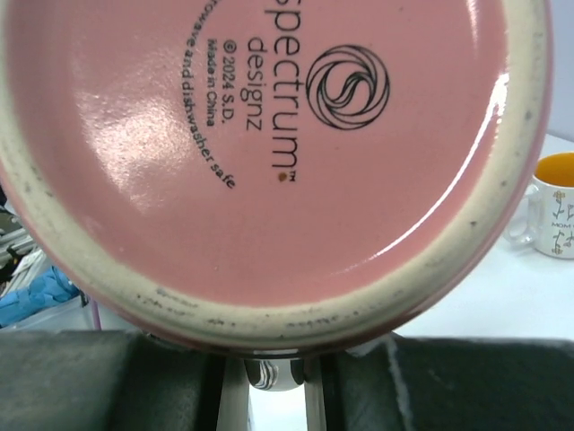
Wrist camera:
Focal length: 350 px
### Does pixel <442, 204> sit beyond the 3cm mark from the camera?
yep

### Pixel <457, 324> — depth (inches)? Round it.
approx. 18in

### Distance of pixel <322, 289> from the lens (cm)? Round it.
approx. 6cm

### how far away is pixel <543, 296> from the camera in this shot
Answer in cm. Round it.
approx. 44cm

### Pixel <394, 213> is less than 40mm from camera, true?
nope

